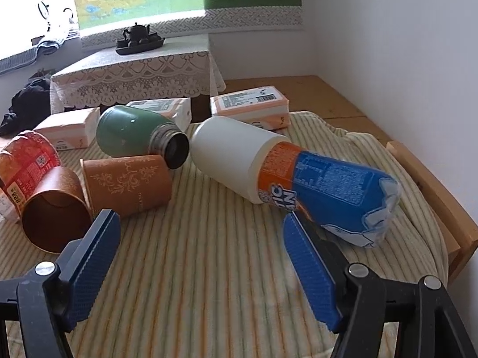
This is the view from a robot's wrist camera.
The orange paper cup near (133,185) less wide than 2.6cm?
no
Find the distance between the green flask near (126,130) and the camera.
32.4cm
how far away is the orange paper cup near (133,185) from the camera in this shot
25.4cm
